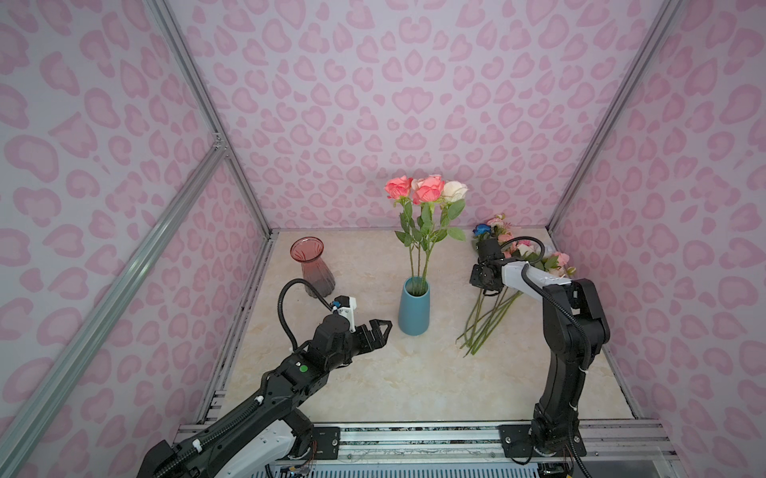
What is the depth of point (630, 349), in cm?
87.5
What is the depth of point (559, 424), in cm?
63.9
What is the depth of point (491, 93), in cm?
87.9
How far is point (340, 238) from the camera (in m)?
1.218
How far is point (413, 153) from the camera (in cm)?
101.2
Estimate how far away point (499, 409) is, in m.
0.813
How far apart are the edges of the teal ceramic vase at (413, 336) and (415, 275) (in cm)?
23.0
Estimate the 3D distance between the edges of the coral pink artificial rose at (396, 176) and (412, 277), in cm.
27.0
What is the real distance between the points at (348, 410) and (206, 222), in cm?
68.9
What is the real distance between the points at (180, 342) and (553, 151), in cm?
126.8
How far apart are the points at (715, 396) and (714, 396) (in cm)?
0.3
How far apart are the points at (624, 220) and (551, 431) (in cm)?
65.0
